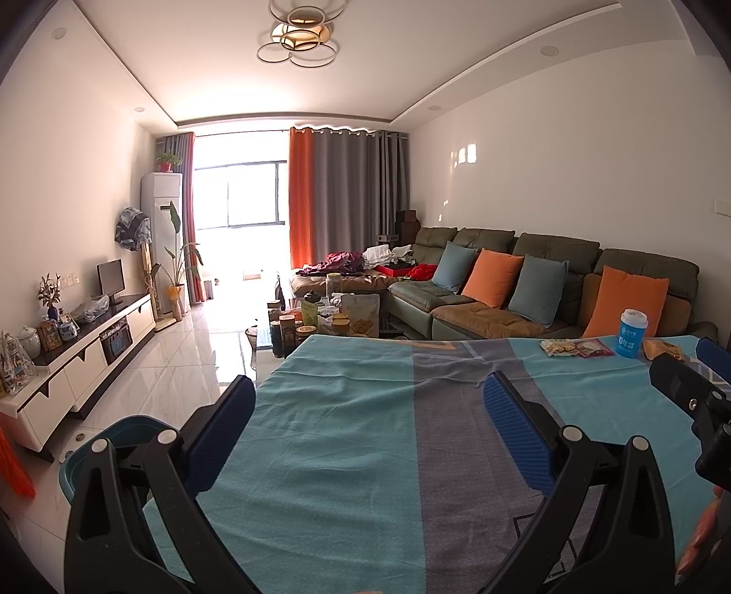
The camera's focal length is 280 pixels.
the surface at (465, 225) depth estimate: 2.74 m.
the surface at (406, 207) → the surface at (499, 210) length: 1.85 m.
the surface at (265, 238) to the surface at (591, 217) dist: 3.84 m.
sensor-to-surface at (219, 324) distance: 2.62 m.
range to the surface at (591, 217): 1.36 m.
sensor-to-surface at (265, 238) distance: 3.83 m.
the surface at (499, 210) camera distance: 2.24 m.
